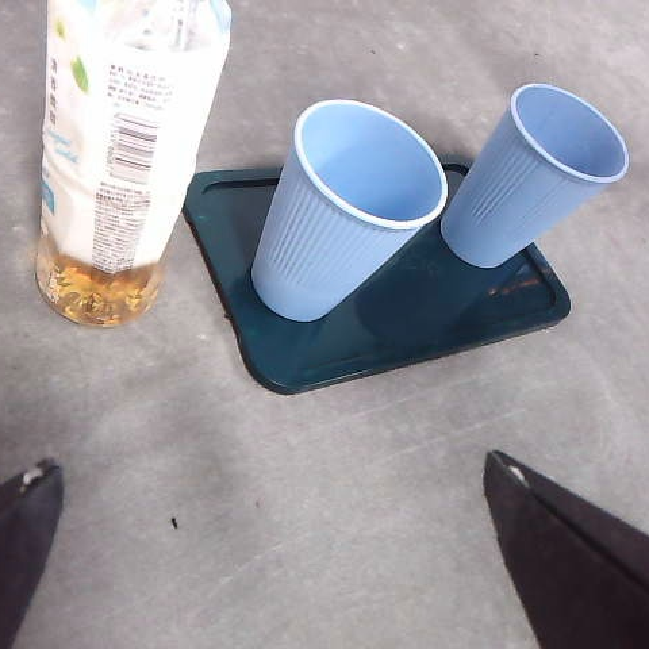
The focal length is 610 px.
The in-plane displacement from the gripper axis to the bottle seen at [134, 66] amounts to 4.7 centimeters to the left and 8.0 centimeters up.
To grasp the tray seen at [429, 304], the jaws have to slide right.
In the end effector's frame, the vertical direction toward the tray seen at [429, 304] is down.
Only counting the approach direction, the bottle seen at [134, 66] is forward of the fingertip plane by 11.2 centimeters.
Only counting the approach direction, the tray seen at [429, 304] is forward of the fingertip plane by 29.3 centimeters.
